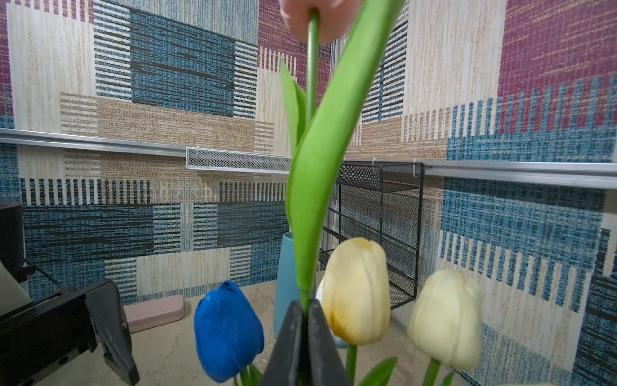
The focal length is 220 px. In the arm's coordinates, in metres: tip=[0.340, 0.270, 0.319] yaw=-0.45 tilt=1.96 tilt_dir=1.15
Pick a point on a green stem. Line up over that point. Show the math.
Green stem: at (354, 353)
Going straight down, the gripper lands at: (302, 314)
Error right in the image ≈ 0.031 m
Error up in the image ≈ 0.024 m, ignoring height (the point only appears below the landing spot because of the viewpoint)
Image right, in the arm's axes = (cos(yaw), sin(yaw)) = (cos(-0.45), sin(-0.45)) = (0.900, -0.435)
Image up, in the arm's axes = (-sin(yaw), cos(yaw)) = (0.435, 0.900)
Move = error right × image right + error up × image up = 0.031 × (0.900, -0.435) + 0.024 × (0.435, 0.900) = (0.038, 0.008) m
New position = tip + move = (0.340, 0.270) + (0.038, 0.008) = (0.378, 0.278) m
Length of the move = √(0.038² + 0.008²) = 0.039 m
Lined up already (within 0.02 m)? 0.039 ≥ 0.02, so no
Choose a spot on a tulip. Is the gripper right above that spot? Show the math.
Tulip: at (446, 314)
Going straight down, the gripper lands at: (302, 314)
Error right in the image ≈ 0.070 m
Error up in the image ≈ 0.011 m
Image right, in the arm's axes = (cos(yaw), sin(yaw)) = (cos(-0.45), sin(-0.45)) = (0.900, -0.435)
Image up, in the arm's axes = (-sin(yaw), cos(yaw)) = (0.435, 0.900)
Move = error right × image right + error up × image up = 0.070 × (0.900, -0.435) + 0.011 × (0.435, 0.900) = (0.068, -0.021) m
New position = tip + move = (0.340, 0.270) + (0.068, -0.021) = (0.408, 0.249) m
Length of the move = √(0.068² + (-0.021)²) = 0.071 m
Lined up (within 0.02 m)? 0.071 ≥ 0.02, so no
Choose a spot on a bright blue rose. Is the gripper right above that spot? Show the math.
Bright blue rose: at (228, 325)
Going straight down, the gripper lands at: (302, 314)
Error right in the image ≈ -0.040 m
Error up in the image ≈ 0.022 m, ignoring height (the point only appears below the landing spot because of the viewpoint)
Image right, in the arm's axes = (cos(yaw), sin(yaw)) = (cos(-0.45), sin(-0.45)) = (0.900, -0.435)
Image up, in the arm's axes = (-sin(yaw), cos(yaw)) = (0.435, 0.900)
Move = error right × image right + error up × image up = -0.040 × (0.900, -0.435) + 0.022 × (0.435, 0.900) = (-0.026, 0.037) m
New position = tip + move = (0.340, 0.270) + (-0.026, 0.037) = (0.314, 0.307) m
Length of the move = √((-0.026)² + 0.037²) = 0.045 m
Lined up (within 0.02 m)? 0.045 ≥ 0.02, so no
